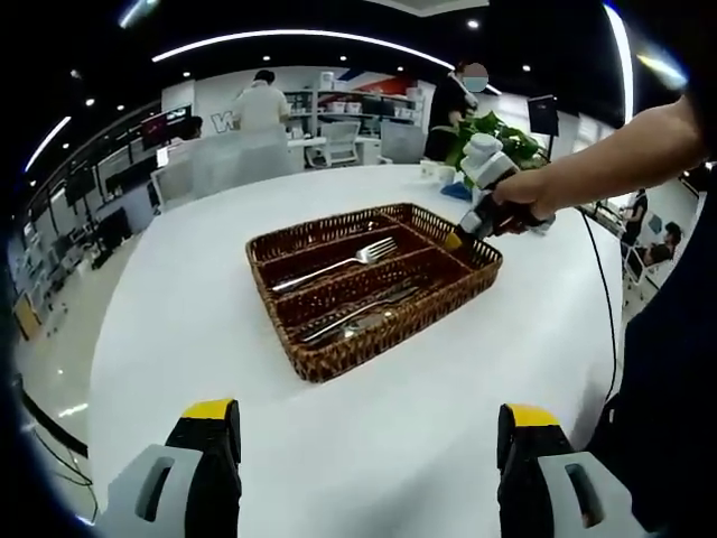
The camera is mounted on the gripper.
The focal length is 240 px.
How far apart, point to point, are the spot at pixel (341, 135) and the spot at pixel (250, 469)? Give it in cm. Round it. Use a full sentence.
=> Measured point to point, the spot at pixel (341, 135) and the spot at pixel (250, 469) are 279 cm apart.
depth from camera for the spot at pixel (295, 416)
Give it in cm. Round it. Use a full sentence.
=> The depth of the spot at pixel (295, 416) is 19 cm.
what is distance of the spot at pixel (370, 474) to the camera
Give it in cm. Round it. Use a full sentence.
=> The z-distance from the camera to the spot at pixel (370, 474) is 15 cm.
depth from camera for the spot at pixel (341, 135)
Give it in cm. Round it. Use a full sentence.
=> The depth of the spot at pixel (341, 135) is 221 cm.
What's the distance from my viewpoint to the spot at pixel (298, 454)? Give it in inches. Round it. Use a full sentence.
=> From the viewpoint of this photo, the spot at pixel (298, 454) is 6 in away.
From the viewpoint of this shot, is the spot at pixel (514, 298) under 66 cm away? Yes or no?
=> yes
